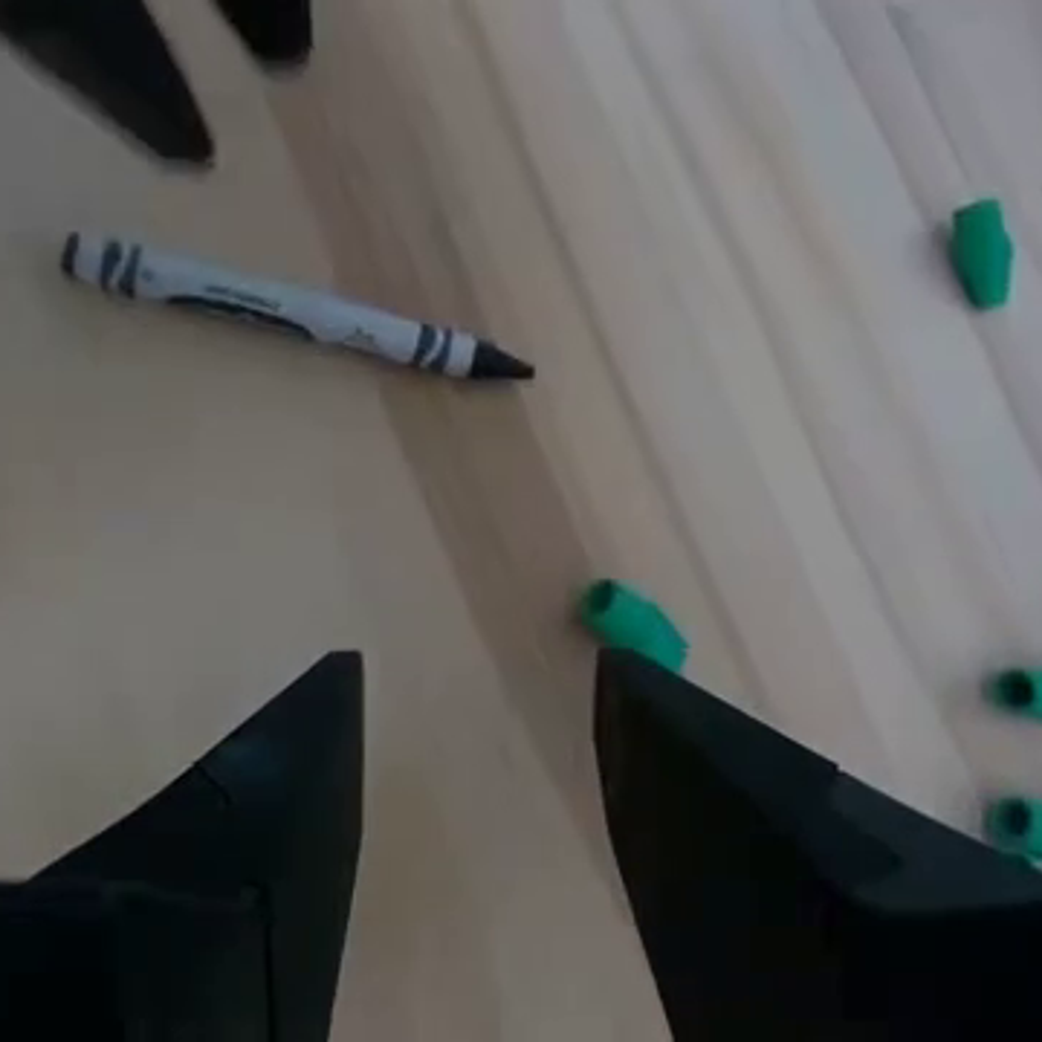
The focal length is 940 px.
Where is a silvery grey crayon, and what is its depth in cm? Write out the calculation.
Position in the image: (137, 273)
Edge pixels: (66, 253), (531, 373)
Size in pixels = √((531 - 66)² + (373 - 253)²) = 480 px
Actual size ≈ 9.1 cm
Distance = focal length × actual size / size in pixels = 940 × 9.1 / 480 = 17.8 cm
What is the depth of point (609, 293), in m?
0.199
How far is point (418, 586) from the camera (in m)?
0.175
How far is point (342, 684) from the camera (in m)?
0.093
